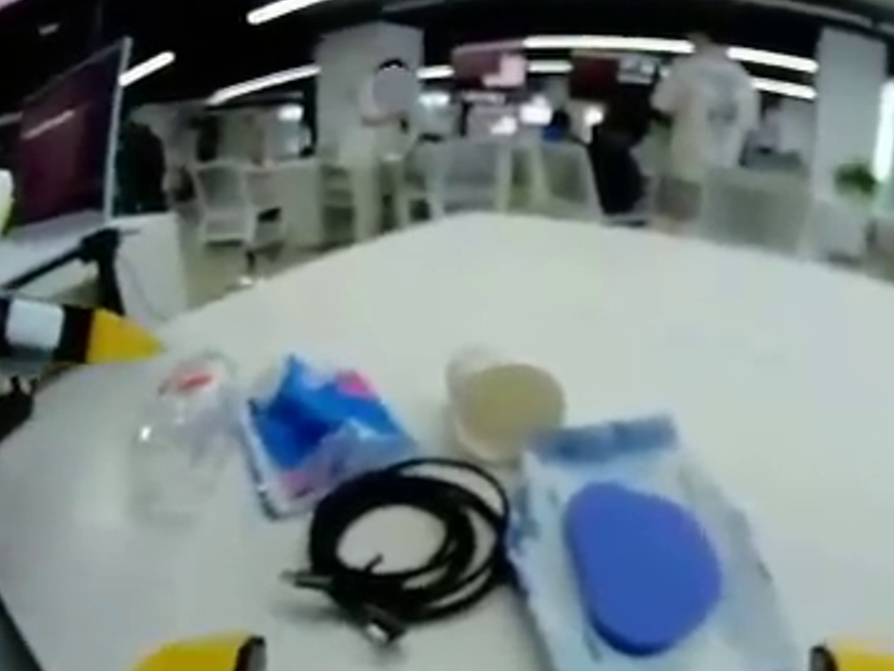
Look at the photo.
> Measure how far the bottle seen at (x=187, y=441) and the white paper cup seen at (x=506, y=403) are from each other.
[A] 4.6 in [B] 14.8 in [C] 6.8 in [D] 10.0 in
[D] 10.0 in
